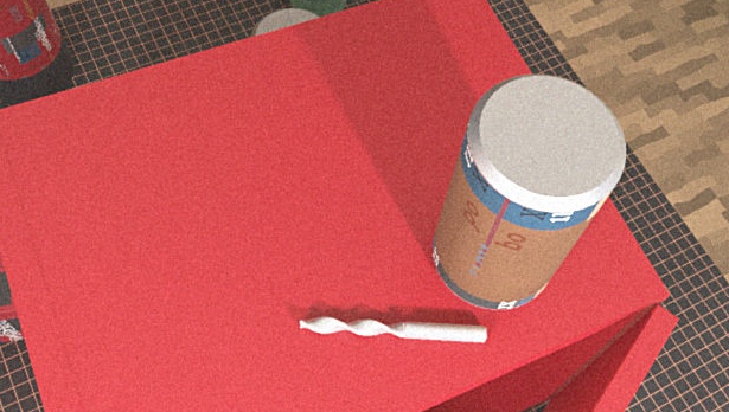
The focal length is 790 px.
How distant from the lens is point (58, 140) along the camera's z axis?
0.444 meters

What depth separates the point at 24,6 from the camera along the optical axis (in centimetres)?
63.3

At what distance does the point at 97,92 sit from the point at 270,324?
0.171 m

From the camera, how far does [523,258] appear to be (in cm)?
34.7

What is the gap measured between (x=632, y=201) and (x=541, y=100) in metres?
0.423

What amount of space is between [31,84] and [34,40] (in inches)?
1.90

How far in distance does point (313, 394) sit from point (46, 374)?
126 millimetres

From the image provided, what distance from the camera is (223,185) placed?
1.431 ft

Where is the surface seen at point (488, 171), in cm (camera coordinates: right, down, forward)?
(4.9, -1.4, 31.0)

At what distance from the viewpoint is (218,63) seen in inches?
18.62

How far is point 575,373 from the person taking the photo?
54.3cm

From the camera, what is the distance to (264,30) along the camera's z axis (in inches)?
24.44

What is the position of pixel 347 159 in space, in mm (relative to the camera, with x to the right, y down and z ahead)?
(-9, -26, 448)

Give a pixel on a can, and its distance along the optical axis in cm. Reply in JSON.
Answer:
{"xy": [525, 187], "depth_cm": 30.5}

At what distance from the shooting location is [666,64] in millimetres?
1601
